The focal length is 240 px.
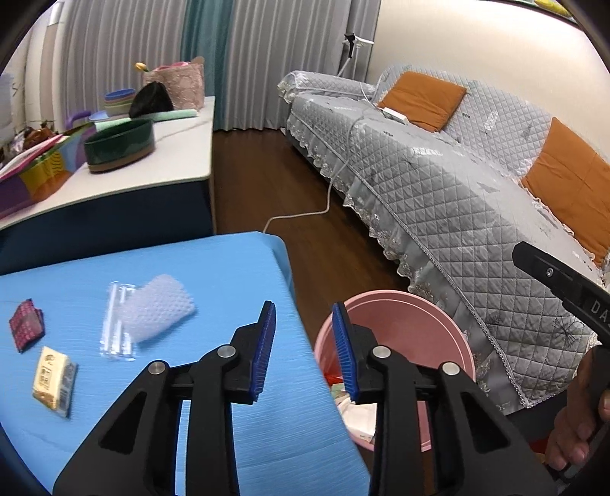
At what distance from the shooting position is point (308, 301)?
2.151 ft

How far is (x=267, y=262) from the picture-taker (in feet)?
1.030

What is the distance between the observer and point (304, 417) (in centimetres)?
17.5

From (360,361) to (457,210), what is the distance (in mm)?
534

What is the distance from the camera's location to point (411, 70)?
45.55 inches

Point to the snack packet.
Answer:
(53,378)

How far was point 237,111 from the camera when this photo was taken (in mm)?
1736

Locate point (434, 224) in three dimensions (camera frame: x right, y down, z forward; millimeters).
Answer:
(334, -64, 539)

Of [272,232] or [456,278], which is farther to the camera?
[272,232]

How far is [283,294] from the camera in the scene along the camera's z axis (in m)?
0.278

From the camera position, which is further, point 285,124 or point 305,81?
point 285,124

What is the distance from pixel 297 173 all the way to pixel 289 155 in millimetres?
314

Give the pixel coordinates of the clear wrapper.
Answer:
(114, 324)

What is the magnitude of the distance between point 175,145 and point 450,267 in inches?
26.15

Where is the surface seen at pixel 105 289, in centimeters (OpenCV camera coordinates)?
(-26.7, 5.5, 22.5)

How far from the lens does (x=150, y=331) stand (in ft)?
0.624

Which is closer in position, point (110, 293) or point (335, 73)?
point (110, 293)

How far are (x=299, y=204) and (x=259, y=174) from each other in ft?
1.165

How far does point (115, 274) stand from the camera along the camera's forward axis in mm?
245
